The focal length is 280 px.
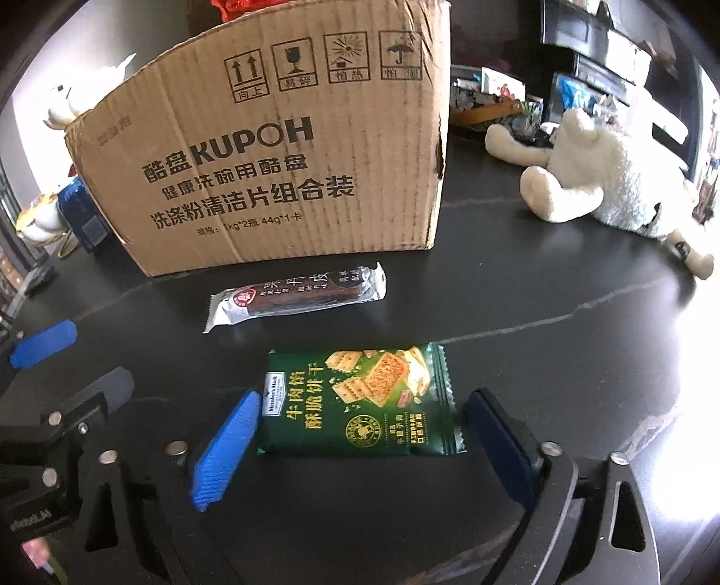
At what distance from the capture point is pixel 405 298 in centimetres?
15.5

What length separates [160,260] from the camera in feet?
0.555

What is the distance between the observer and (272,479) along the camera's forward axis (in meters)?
0.101

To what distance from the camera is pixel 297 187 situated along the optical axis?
0.438 ft

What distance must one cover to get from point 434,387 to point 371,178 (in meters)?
0.106

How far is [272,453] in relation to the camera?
0.108 meters

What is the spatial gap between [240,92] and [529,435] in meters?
0.177

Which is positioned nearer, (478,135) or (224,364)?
(224,364)

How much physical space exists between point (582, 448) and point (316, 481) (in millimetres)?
130

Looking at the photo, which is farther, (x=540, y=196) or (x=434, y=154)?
(x=540, y=196)

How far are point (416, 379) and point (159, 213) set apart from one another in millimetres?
181

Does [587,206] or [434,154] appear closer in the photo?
[434,154]

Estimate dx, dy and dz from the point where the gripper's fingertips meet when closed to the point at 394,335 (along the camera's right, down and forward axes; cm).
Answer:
(1.4, -2.3, 1.2)

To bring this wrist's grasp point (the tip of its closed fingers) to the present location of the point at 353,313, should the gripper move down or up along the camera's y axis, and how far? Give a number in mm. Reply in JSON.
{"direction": "up", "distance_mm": 34}

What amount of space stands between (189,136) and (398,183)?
11.4cm

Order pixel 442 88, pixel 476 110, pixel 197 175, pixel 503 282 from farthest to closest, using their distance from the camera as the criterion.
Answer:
pixel 476 110, pixel 503 282, pixel 197 175, pixel 442 88

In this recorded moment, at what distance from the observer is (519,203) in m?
0.211

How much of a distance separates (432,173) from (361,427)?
12.5cm

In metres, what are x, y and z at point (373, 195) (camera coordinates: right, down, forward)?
(0.005, -0.061, 0.140)

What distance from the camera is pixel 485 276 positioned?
160 millimetres

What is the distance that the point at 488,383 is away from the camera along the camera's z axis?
121mm

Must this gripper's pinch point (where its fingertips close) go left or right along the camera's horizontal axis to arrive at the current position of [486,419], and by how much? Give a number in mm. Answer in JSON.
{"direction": "right", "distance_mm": 44}

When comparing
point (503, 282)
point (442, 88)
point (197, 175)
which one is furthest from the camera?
point (503, 282)

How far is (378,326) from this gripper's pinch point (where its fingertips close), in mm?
32

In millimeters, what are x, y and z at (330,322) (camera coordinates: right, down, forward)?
(-19, 7, 149)

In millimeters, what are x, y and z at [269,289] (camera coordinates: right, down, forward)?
(-51, -11, 143)

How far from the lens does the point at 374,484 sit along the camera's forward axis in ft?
0.324
